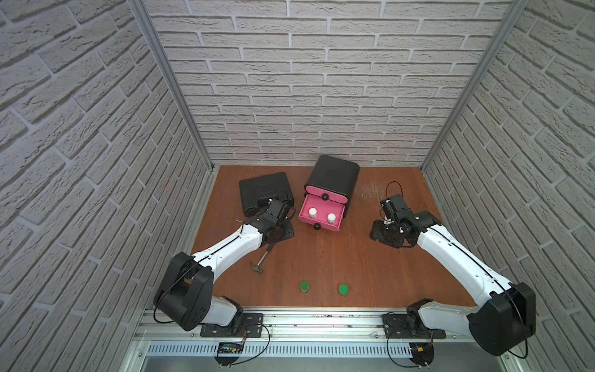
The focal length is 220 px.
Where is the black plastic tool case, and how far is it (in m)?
(251, 191), 1.056 m
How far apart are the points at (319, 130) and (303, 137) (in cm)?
8.7
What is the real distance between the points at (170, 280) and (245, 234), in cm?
18.1
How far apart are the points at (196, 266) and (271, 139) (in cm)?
79.7
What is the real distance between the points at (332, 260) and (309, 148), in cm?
58.2
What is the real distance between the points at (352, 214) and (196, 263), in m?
0.731
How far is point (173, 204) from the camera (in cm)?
93.8
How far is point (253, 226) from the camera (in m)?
0.610
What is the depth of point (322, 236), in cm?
97.0
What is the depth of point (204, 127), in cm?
108.2
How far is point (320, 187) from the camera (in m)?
0.909
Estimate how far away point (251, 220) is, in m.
0.634
